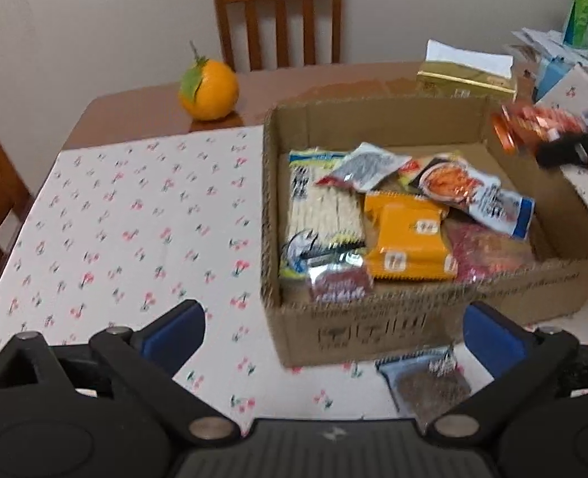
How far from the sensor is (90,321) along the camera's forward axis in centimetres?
32.6

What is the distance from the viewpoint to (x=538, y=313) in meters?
0.273

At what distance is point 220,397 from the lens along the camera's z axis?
0.911 ft

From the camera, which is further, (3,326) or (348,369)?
(3,326)

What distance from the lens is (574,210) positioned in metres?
0.287

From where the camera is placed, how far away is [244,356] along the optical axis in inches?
11.82

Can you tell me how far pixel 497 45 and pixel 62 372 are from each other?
158.3 centimetres

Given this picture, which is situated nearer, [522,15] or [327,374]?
[327,374]

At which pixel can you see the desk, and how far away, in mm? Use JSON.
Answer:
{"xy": [126, 222], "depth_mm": 407}

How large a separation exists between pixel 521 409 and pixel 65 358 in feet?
0.329

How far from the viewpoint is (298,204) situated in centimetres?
36.2

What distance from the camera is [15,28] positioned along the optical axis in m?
1.043

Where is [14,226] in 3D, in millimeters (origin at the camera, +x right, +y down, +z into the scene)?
(-384, -9, 478)

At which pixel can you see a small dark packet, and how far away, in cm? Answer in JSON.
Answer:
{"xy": [426, 382], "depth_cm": 25.0}

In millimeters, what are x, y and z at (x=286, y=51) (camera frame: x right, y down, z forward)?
(-31, -559, 1162)

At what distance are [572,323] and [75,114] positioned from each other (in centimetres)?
153.9

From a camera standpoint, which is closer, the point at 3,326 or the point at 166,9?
the point at 3,326

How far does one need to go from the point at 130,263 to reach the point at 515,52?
4.349ft

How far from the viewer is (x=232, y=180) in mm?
442
